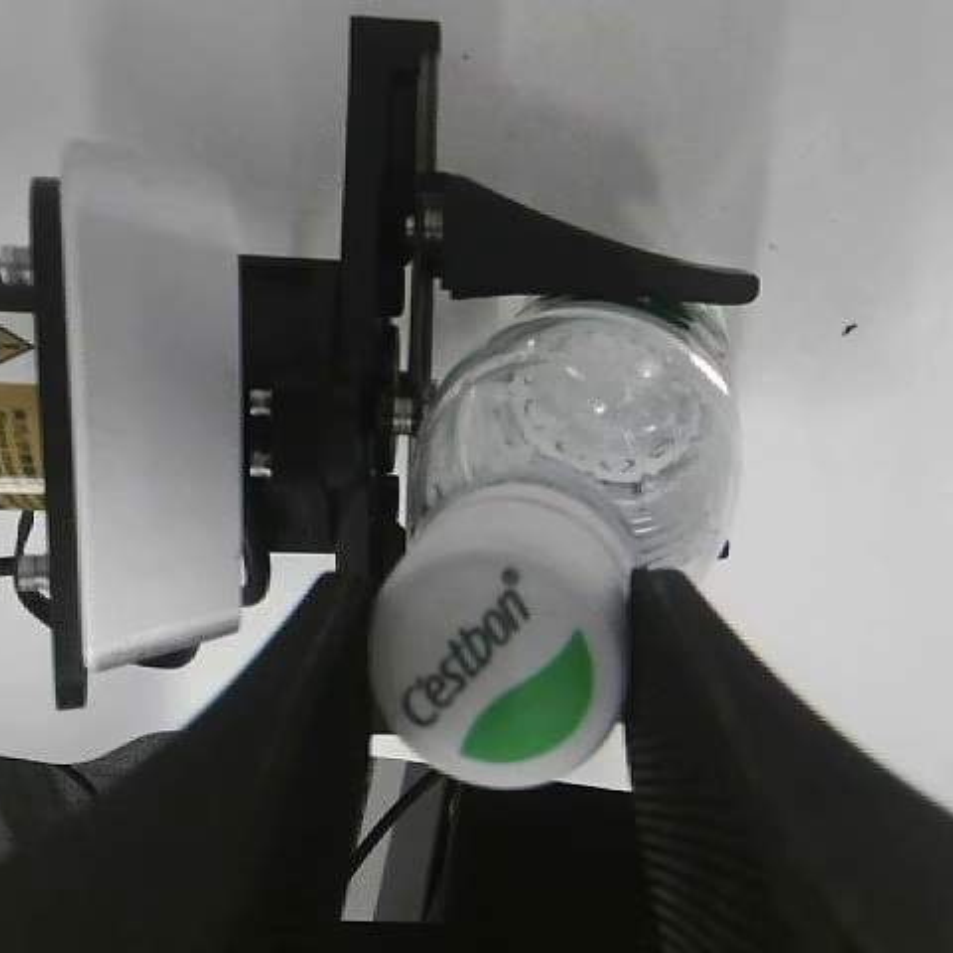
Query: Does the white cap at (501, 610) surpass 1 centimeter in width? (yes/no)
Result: Yes.
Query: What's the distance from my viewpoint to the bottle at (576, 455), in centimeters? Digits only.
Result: 16.1
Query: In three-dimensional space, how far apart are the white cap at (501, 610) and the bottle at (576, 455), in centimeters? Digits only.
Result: 5.9
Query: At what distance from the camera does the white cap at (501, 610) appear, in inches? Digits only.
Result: 4.1
